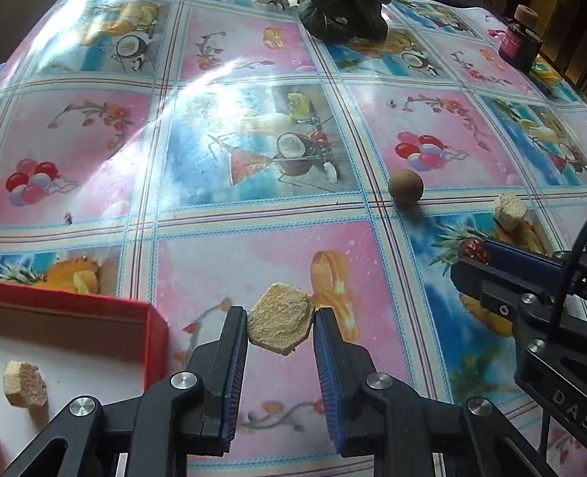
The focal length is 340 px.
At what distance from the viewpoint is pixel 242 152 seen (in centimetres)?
22.5

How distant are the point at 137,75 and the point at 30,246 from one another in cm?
17.2

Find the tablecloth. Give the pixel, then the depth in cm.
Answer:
(260, 188), 21.0 cm

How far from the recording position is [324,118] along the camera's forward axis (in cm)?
24.8

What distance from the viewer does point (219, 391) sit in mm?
76

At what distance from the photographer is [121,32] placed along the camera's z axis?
0.26m

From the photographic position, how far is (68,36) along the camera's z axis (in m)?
0.23

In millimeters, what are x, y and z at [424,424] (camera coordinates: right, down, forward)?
(30, 42, 64)

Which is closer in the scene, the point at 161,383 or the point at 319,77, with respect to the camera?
the point at 161,383

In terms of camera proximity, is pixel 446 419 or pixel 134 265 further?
pixel 134 265

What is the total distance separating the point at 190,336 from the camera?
0.16m

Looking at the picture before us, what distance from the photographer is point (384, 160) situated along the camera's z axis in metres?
0.23

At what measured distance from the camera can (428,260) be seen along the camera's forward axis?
191mm

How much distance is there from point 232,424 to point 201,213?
0.473ft

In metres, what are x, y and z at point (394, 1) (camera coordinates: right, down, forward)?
(0.169, -0.388, 0.436)

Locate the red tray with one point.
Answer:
(149, 327)

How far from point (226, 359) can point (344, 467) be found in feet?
0.31

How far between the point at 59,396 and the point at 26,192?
0.501ft

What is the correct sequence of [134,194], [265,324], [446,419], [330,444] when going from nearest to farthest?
[446,419] < [265,324] < [330,444] < [134,194]
